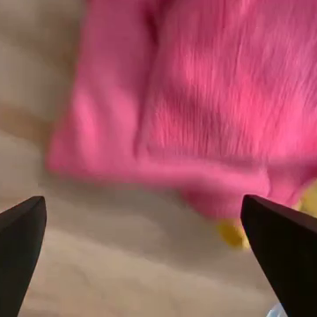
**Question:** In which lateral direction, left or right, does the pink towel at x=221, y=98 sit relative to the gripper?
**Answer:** right

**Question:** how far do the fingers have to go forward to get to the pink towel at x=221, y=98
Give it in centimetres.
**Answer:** 5.9 centimetres

